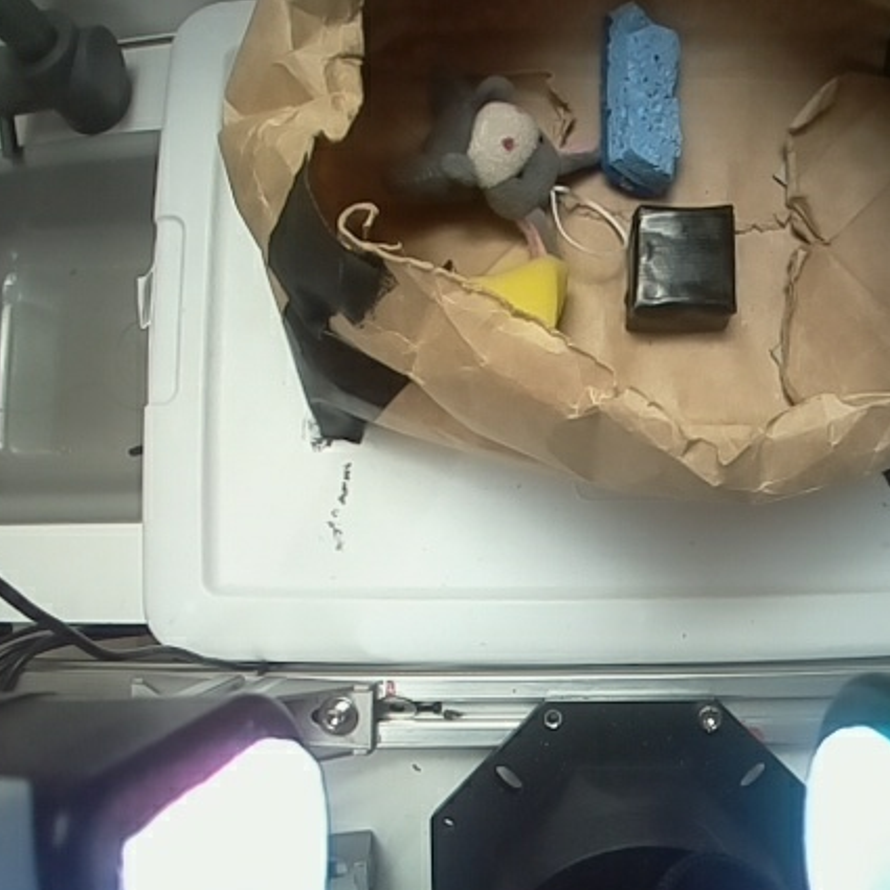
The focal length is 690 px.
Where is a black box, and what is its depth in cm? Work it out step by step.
Pixel: (679, 262)
Edges: (681, 208), (681, 331)
Size in the image = 331 - 208 = 123 px
Physical size ≈ 4.9 cm
Distance = focal length · physical size / size in the image = 690 · 4.9 / 123 = 27.5 cm
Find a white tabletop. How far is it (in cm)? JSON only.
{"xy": [616, 560], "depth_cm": 28.5}
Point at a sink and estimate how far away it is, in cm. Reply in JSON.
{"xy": [30, 340], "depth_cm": 36.7}
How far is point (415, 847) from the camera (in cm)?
28.1
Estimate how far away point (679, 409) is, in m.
0.288
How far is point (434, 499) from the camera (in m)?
0.290
